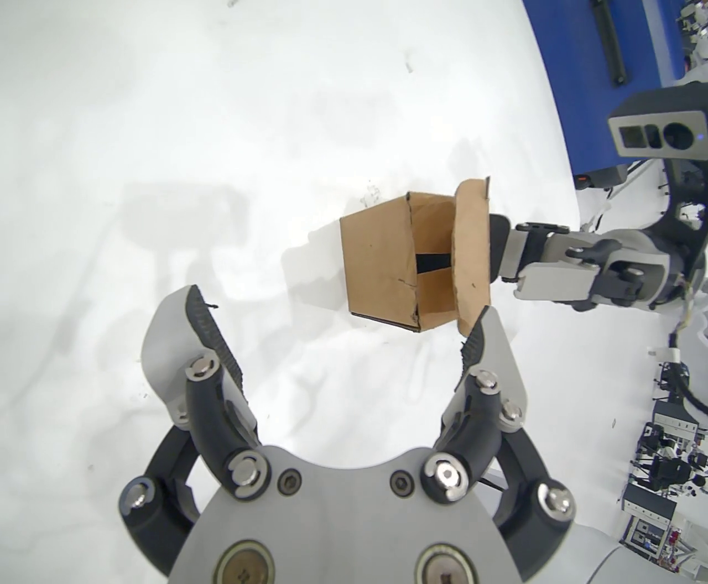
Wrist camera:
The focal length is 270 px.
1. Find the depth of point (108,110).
14 cm
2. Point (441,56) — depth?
26 cm
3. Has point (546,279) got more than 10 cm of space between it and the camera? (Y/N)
Y
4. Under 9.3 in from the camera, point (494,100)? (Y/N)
N
